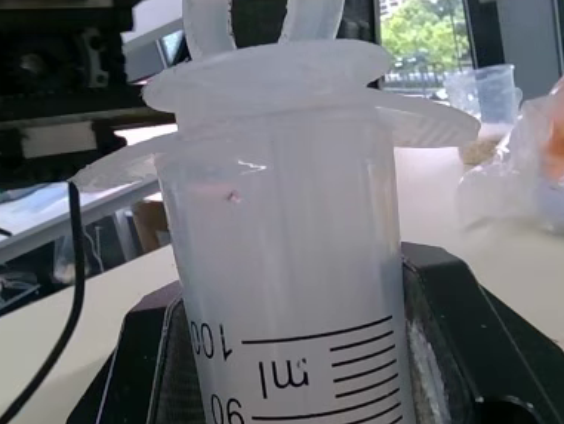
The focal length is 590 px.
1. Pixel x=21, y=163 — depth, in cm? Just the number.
14.2
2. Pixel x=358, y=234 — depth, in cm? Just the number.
7.9
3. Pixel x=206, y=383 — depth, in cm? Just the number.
7.9
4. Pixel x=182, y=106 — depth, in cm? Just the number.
7.8
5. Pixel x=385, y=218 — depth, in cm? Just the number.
8.2
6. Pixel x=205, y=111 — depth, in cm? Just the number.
7.7
